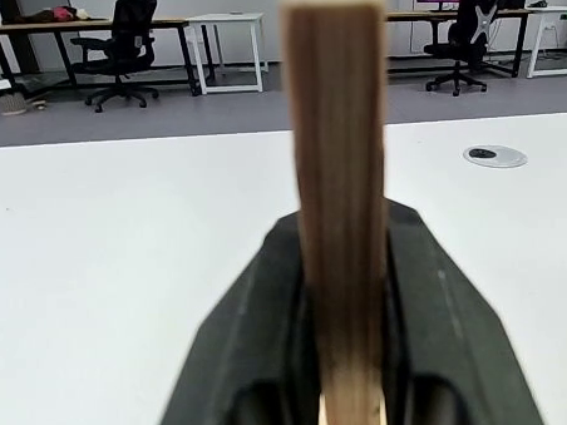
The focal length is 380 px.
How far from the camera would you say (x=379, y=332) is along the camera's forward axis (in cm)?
6.7

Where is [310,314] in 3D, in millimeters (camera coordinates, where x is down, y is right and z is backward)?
(17, 5, -66)

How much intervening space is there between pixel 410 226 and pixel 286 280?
0.027 m

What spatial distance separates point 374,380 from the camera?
0.238ft

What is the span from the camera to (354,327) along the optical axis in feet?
0.219

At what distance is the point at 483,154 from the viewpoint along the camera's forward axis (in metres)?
0.374

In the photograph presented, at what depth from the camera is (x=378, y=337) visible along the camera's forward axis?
6.8cm

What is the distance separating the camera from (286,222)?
0.255 ft

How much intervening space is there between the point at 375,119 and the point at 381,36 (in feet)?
0.035

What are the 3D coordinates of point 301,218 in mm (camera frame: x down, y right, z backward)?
(1, 3, -60)

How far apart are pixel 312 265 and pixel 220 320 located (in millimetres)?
17

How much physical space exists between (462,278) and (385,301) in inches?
0.54

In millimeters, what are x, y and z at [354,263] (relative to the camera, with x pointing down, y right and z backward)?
(8, 12, -61)

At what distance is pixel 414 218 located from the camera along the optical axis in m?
0.074

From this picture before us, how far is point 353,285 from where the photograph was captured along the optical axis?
0.063 meters

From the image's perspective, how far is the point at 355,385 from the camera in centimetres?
7.4

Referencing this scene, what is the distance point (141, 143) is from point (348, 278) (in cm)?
44.3
